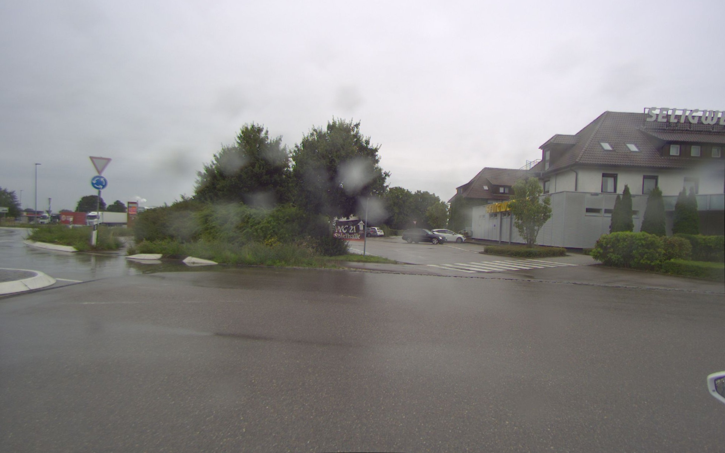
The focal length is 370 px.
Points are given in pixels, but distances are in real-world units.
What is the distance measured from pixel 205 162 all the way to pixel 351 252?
1771 centimetres

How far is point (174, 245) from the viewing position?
1375 cm

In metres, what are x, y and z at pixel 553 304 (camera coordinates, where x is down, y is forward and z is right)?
(1.39, 7.10, 3.60)

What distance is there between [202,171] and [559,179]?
1160 inches

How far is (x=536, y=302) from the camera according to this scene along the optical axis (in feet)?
23.6

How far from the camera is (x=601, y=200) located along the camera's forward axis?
80.2ft

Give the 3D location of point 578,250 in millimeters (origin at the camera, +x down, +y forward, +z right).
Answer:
(1241, 22782, 13066)

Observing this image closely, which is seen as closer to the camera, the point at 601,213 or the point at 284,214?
the point at 284,214

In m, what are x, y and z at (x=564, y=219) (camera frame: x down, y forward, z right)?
(-0.64, 24.38, 13.07)

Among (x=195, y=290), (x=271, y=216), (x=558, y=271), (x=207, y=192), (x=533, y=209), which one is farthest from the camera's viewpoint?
(x=207, y=192)

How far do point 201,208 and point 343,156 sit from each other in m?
11.3

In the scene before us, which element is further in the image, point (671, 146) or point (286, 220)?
point (671, 146)

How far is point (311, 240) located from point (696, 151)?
32253mm

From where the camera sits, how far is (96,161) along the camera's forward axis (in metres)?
16.1

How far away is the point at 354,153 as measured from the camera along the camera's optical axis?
686 inches

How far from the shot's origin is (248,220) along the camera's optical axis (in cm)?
1796

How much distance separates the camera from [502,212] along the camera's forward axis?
115 ft

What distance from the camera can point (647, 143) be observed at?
30626 millimetres

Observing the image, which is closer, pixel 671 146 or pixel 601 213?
pixel 601 213

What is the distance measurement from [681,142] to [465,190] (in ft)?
106

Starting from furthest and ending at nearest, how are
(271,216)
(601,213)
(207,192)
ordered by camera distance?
(207,192), (601,213), (271,216)

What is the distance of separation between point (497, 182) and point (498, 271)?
52.1m

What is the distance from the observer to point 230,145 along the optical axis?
21.0 metres
